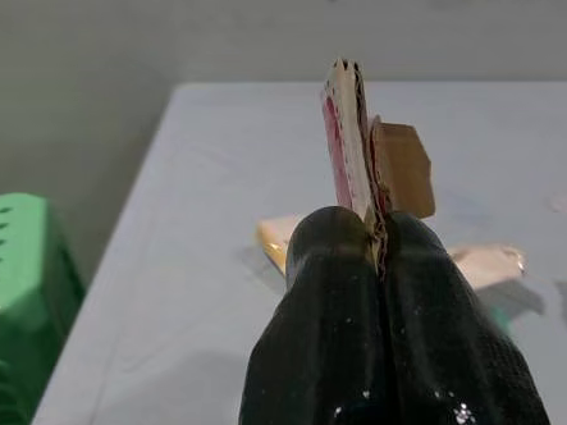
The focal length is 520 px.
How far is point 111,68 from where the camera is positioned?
0.815 meters

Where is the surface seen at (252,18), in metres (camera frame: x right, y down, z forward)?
(-0.046, -0.298, 0.795)

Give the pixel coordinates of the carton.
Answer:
[355, 135]

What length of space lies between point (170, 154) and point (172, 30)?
0.353 metres

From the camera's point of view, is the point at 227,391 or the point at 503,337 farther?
the point at 227,391

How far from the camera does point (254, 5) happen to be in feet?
2.594

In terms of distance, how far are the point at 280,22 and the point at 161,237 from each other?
52.3 centimetres

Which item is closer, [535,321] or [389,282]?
[389,282]

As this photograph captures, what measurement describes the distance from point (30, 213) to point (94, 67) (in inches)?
9.57

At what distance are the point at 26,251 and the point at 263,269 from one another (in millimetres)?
392

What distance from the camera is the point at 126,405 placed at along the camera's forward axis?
258 mm

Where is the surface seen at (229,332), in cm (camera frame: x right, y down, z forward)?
(-2.9, 6.7, 30.0)

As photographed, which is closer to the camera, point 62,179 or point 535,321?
point 535,321

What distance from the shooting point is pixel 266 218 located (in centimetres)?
41.1

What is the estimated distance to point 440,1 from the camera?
798mm

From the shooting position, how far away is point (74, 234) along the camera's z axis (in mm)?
894

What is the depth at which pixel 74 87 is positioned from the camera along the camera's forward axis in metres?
0.825

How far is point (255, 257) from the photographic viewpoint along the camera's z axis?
1.189 feet
